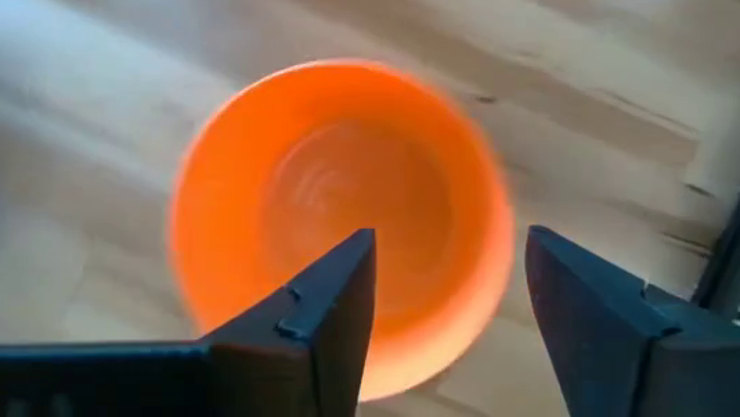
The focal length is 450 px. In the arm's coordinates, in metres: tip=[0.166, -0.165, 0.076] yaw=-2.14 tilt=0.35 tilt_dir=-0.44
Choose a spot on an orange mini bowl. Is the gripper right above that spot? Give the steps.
Orange mini bowl: pixel (336, 153)
Spot straight below the gripper: (446, 209)
Error right in the picture ≈ -0.049 m
Error up in the picture ≈ 0.026 m
Picture right, in the arm's axes = (cos(yaw), sin(yaw)) = (cos(-2.14), sin(-2.14)) = (-0.539, -0.842)
Picture up, in the arm's axes = (-sin(yaw), cos(yaw)) = (0.842, -0.539)
Move = error right * picture right + error up * picture up = -0.049 * (-0.539, -0.842) + 0.026 * (0.842, -0.539) = (0.048, 0.027) m
Target = tip + move = (0.166, -0.165) + (0.048, 0.027) = (0.214, -0.138) m
Length of the move = sqrt(0.048^2 + 0.027^2) = 0.055 m
Lined up (within 0.02 m)? 0.055 >= 0.02, so no
